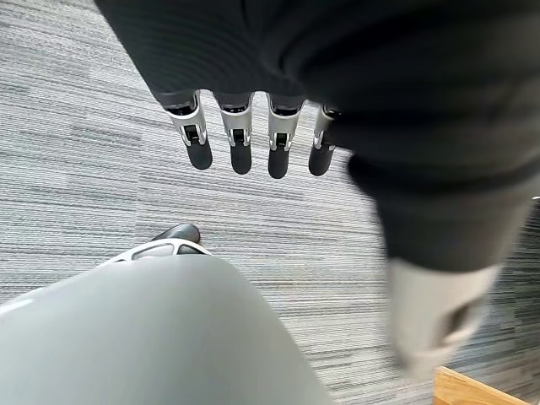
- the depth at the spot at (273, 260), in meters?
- 0.59 m
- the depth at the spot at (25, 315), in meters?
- 0.09 m
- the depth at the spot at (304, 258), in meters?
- 0.62 m
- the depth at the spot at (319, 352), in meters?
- 0.63 m
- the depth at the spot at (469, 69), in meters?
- 0.04 m
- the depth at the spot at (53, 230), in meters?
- 0.46 m
